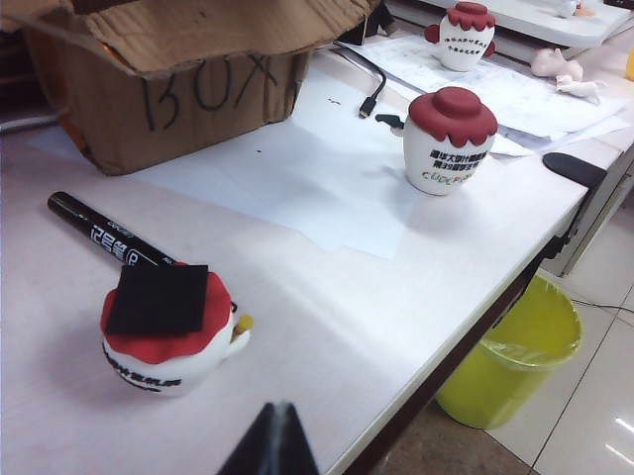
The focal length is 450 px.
gripper advance needed to reach the torn brown cardboard box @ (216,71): 11.3 inches
finger alignment to the torn brown cardboard box: left 2.9 inches / up 1.0 inches
